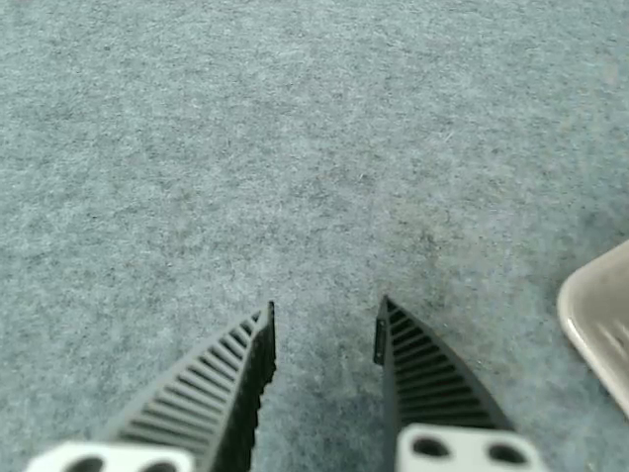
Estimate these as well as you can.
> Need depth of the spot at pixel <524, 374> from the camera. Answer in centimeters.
Around 18.1 centimeters.
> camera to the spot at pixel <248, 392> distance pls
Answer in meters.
I'd estimate 0.099 meters.
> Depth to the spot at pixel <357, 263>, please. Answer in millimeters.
193 millimeters.
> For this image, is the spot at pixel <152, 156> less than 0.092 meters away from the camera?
No
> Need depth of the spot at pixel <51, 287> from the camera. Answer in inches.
Somewhere near 6.8 inches.
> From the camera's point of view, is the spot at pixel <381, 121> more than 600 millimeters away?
No
